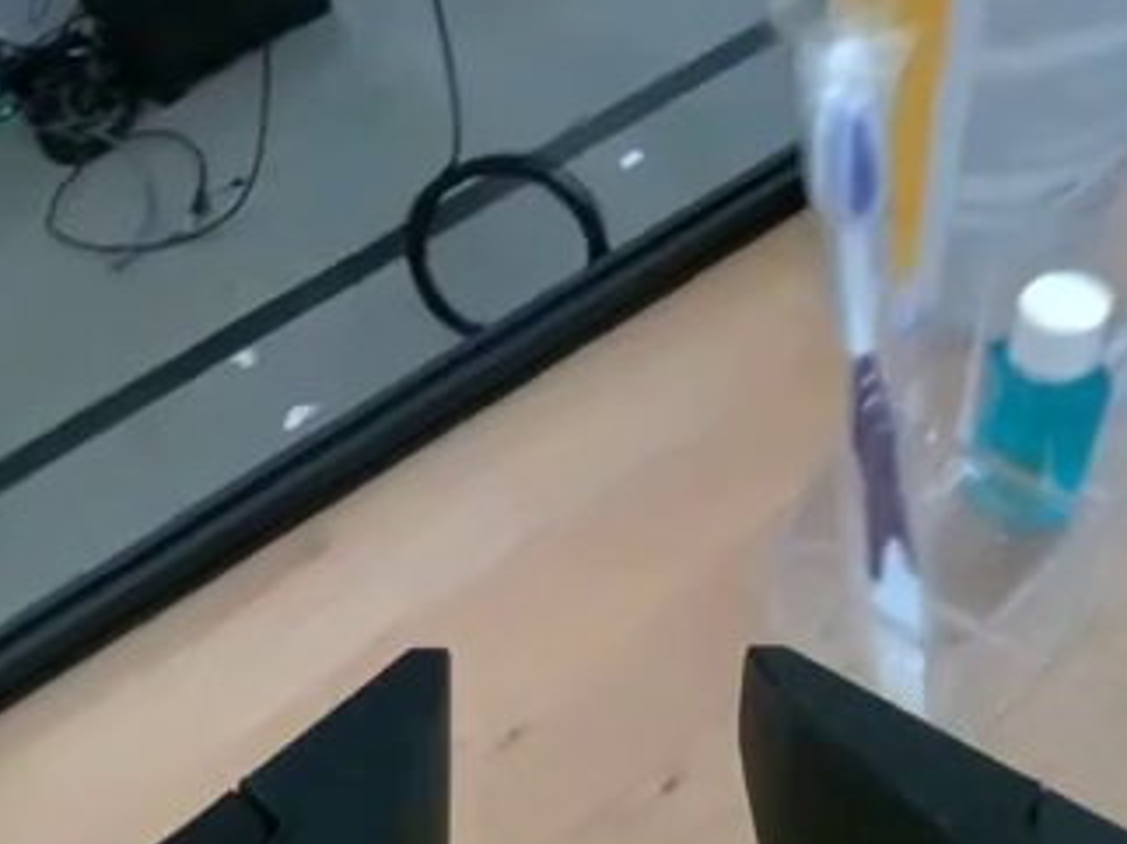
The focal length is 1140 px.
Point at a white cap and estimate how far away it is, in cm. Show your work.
Position in the image: (1062, 313)
Endpoints: (1048, 379), (1071, 273)
Apparent size = √((1071 − 1048)² + (379 − 273)²) = 108 px
Actual size ≈ 2.9 cm
Depth = focal length × actual size / apparent size = 1140 × 2.9 / 108 = 30.6 cm
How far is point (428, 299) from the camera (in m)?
1.635
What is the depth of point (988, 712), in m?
0.336
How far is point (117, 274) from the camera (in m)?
2.006
